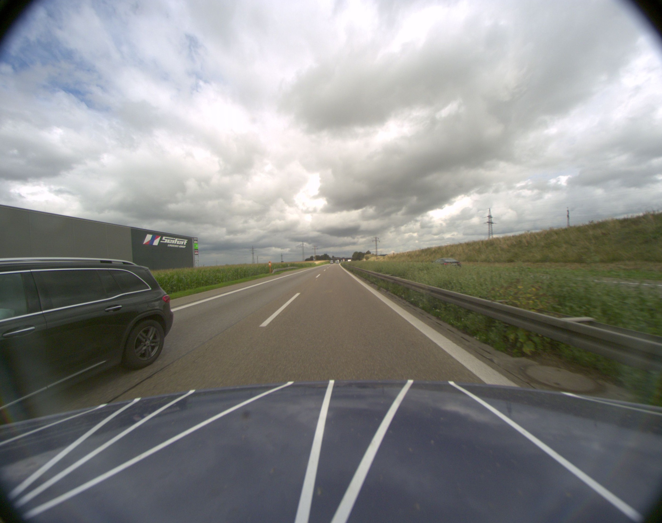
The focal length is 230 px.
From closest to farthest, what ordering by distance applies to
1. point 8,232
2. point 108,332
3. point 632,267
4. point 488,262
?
point 108,332 < point 632,267 < point 488,262 < point 8,232

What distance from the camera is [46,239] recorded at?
152 ft

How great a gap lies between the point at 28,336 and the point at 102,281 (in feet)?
3.62

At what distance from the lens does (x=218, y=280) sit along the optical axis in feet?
82.6

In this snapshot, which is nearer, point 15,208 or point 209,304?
point 209,304

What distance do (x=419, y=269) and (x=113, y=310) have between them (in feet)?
32.3

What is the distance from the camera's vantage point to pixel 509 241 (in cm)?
3540

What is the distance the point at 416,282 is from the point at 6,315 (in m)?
8.69

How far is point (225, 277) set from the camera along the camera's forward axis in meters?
27.2

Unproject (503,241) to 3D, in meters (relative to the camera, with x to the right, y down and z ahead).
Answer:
(27.00, -3.62, 36.68)

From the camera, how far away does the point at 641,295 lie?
3.52m

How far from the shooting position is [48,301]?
2.73 meters

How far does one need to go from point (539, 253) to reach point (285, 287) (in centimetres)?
2959

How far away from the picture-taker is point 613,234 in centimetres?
2163

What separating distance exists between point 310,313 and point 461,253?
45920mm

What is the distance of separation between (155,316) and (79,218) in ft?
243

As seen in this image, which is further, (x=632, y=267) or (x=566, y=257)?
(x=566, y=257)

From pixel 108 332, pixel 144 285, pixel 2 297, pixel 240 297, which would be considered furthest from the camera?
pixel 240 297

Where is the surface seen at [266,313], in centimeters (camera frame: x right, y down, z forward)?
(-222, 165, 778)

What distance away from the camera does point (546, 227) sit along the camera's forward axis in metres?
31.3

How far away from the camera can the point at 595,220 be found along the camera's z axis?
24910 mm

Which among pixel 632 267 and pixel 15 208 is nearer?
pixel 632 267

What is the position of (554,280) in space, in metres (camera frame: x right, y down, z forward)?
(4.77, 0.36, 5.00)
